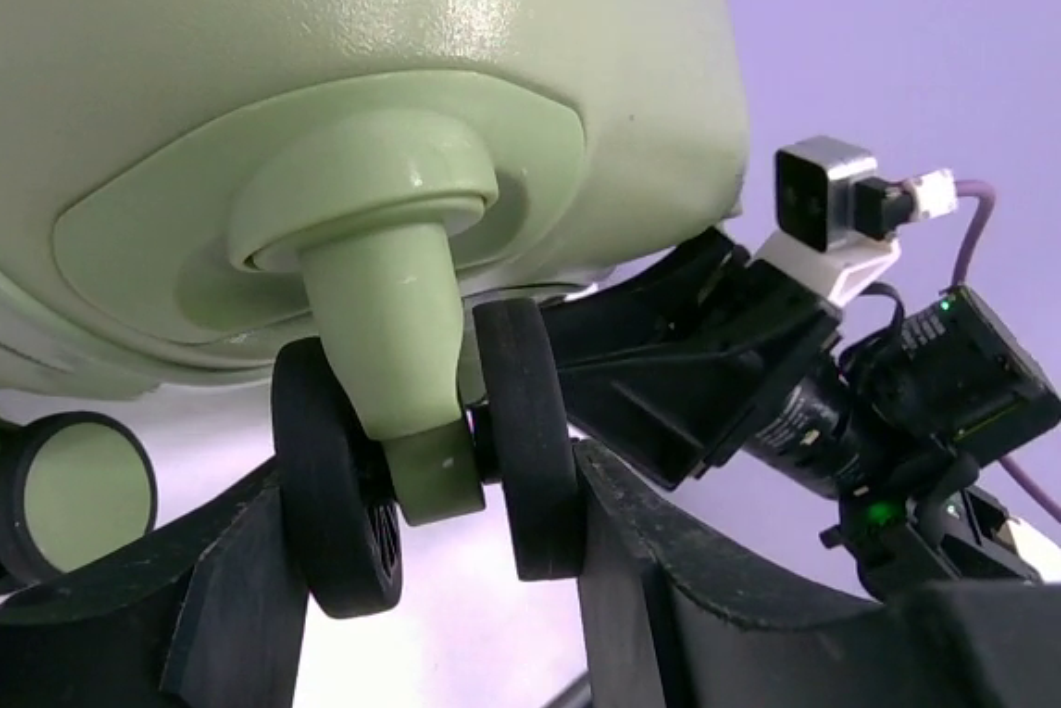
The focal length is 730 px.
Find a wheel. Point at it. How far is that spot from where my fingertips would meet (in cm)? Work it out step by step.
Where the fingertips would meet: at (445, 456), depth ≈ 14.9 cm
Wheel: at (526, 442), depth ≈ 11.9 cm
Forward = object depth - fingertip depth = 11.9 - 14.9 = -3.0 cm
Right of the fingertips ≈ 1.5 cm
Down from the fingertips ≈ -0.6 cm
Total distance = sqrt(forward^2 + right^2 + down^2) = sqrt((-3.0)^2 + 1.5^2 + (-0.6)^2) = 3.4 cm
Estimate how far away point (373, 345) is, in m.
0.113
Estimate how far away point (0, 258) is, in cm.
11.4
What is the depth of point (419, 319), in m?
0.113
